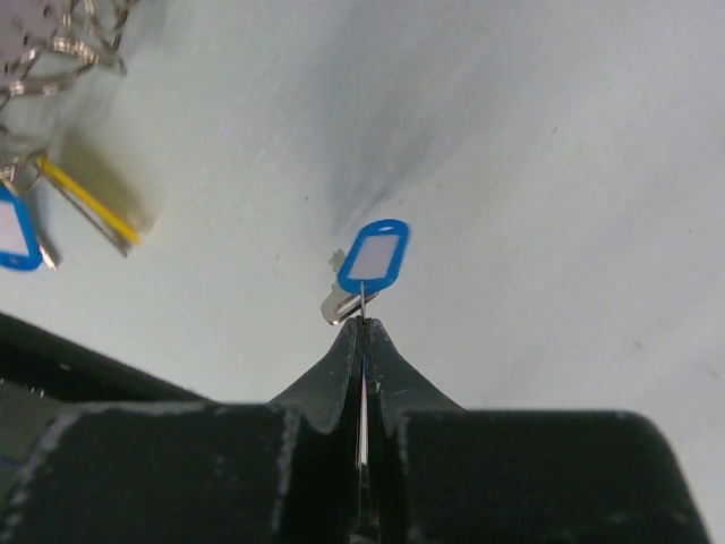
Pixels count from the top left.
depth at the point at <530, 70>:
176 millimetres
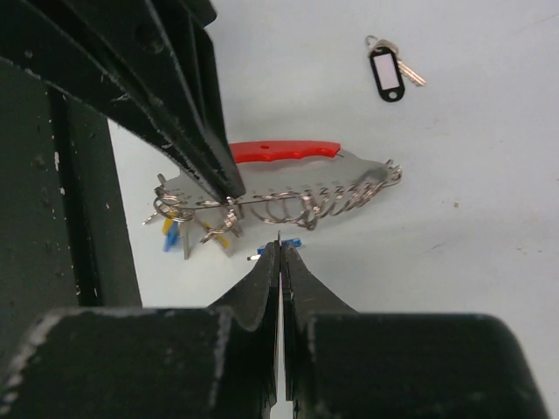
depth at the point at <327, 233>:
257 millimetres
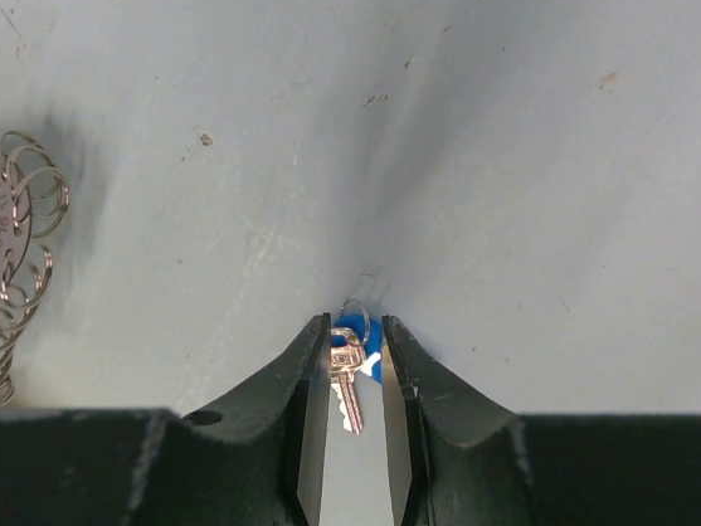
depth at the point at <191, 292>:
192 millimetres
